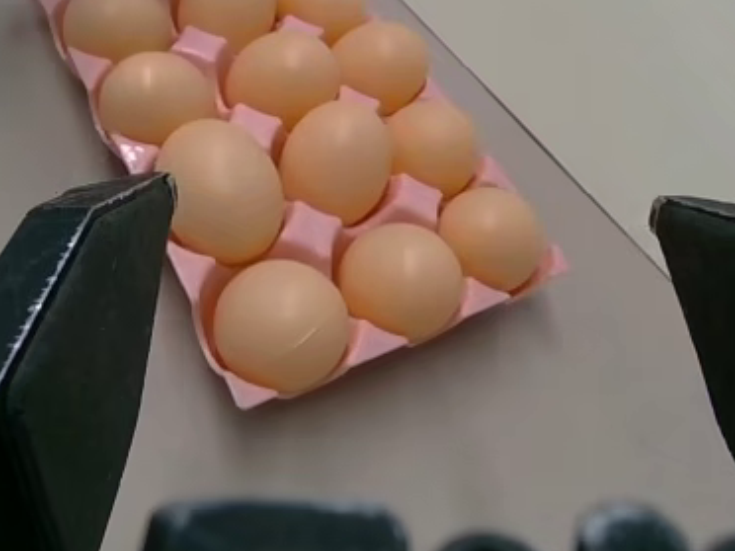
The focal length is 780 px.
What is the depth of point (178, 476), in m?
0.215
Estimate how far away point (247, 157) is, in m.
0.244
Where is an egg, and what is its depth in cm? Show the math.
Pixel: (230, 206)
Endpoints: (204, 120), (240, 264)
Apparent size = sqrt((240 - 204)**2 + (264 - 120)**2) = 148 px
True size ~ 4.8 cm
Depth = focal length * true size / apparent size = 780 * 4.8 / 148 = 25.3 cm
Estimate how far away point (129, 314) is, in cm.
8.3
